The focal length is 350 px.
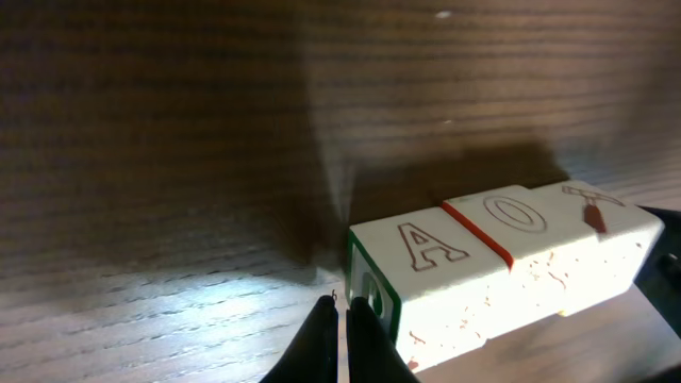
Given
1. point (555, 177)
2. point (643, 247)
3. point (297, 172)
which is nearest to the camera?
point (297, 172)

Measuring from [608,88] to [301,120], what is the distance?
0.10 metres

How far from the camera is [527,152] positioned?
0.364 ft

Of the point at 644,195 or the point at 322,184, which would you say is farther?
the point at 644,195

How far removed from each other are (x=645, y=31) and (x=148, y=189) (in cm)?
14.6

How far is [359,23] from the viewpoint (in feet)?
0.23

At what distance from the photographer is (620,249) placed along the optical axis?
100mm

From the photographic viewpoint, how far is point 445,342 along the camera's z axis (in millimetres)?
89

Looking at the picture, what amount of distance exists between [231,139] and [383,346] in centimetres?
5.1

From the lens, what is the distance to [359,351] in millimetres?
66

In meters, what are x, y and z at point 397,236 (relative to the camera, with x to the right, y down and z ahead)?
(0.015, 0.012, 0.093)

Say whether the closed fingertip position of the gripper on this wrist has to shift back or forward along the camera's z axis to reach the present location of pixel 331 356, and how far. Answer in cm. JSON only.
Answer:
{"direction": "back", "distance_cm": 2.3}

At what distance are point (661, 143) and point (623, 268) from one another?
0.238 ft

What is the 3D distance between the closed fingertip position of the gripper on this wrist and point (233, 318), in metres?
0.03

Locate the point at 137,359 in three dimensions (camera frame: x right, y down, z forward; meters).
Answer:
(-0.054, 0.044, 0.090)

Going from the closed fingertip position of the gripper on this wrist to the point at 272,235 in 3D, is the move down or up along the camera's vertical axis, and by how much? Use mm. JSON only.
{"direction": "up", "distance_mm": 23}

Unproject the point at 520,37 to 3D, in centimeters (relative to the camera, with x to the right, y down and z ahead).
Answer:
(4.6, -4.0, 8.9)

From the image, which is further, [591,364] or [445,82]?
[591,364]

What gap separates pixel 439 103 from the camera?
88 mm

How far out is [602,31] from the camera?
0.10m

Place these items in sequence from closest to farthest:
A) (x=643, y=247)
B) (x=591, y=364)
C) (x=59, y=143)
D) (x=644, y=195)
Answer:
1. (x=59, y=143)
2. (x=643, y=247)
3. (x=644, y=195)
4. (x=591, y=364)

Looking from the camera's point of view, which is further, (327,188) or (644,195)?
(644,195)

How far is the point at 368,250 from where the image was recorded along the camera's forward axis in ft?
0.29

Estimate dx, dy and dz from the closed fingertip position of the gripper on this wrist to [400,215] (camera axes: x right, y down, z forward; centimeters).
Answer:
(1.8, -2.7, 0.6)

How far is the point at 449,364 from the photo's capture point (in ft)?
0.53

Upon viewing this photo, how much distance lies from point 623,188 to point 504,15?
4.33 inches

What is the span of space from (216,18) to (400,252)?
0.07 m
